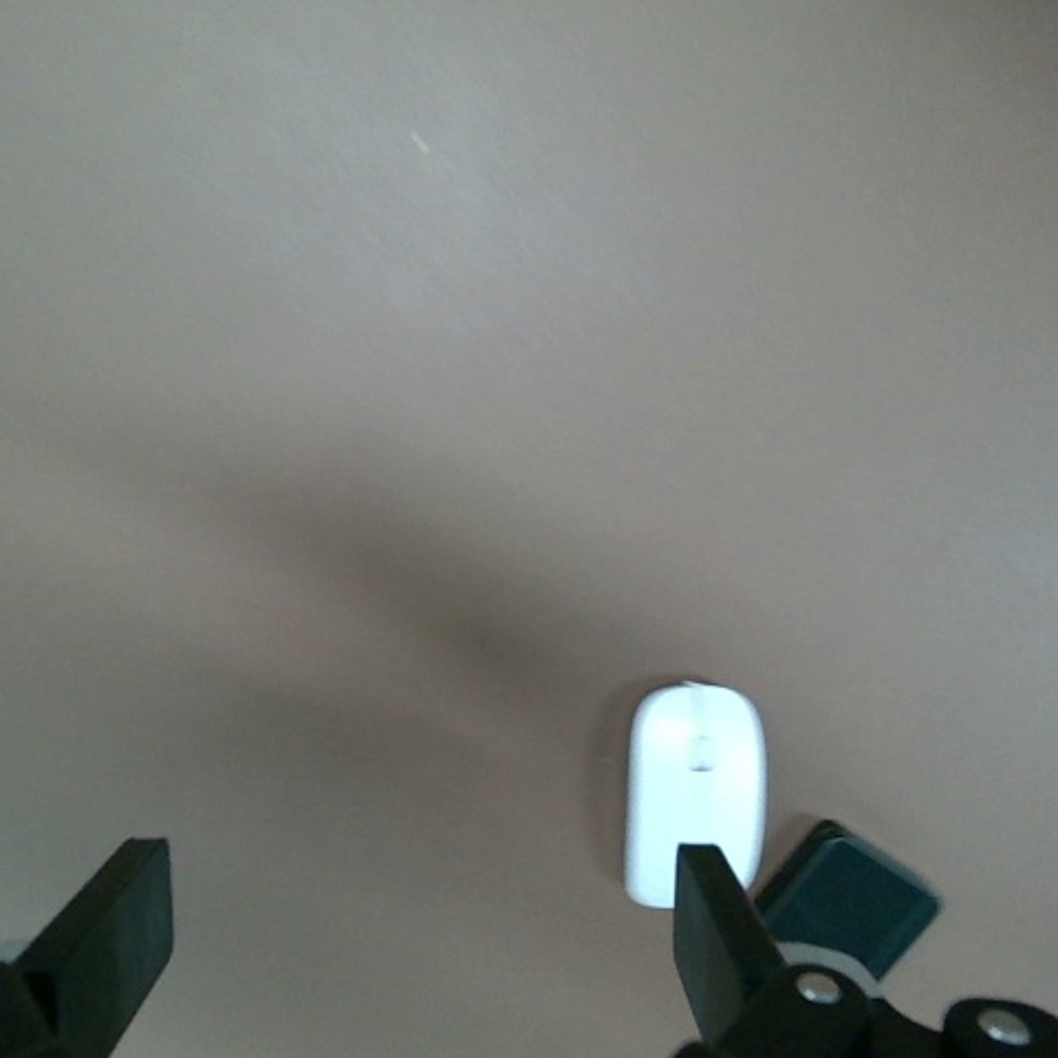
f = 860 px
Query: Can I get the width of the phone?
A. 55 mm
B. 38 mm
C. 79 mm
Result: A.
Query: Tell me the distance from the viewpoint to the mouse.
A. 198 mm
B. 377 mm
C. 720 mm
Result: B.
